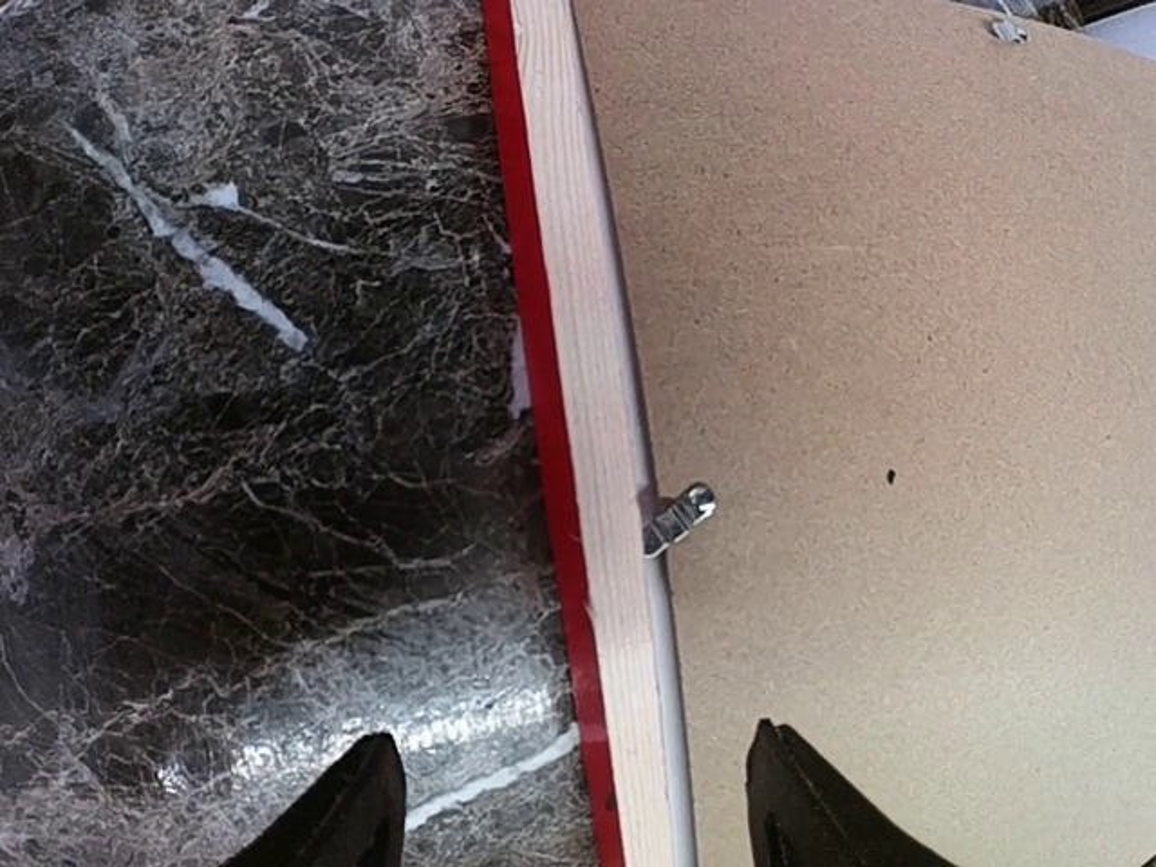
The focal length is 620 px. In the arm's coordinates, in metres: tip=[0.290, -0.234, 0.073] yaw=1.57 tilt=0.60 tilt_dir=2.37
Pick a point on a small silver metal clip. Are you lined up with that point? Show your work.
Small silver metal clip: pixel (696, 504)
Going straight down, the gripper lands at: (470, 655)
Offset right in the image: about 0.063 m
Offset up in the image: about 0.035 m
Image right, in the arm's axes = (cos(yaw), sin(yaw)) = (cos(1.57), sin(1.57)) = (0.001, 1.000)
Image up, in the arm's axes = (-sin(yaw), cos(yaw)) = (-1.000, 0.001)
Move = offset right * image right + offset up * image up = 0.063 * (0.001, 1.000) + 0.035 * (-1.000, 0.001) = (-0.035, 0.063) m
Goal = tip + move = (0.290, -0.234) + (-0.035, 0.063) = (0.255, -0.171) m
Distance to move = sqrt((-0.035)^2 + 0.063^2) = 0.072 m
Lined up (within 0.02 m)? 0.072 >= 0.02, so no
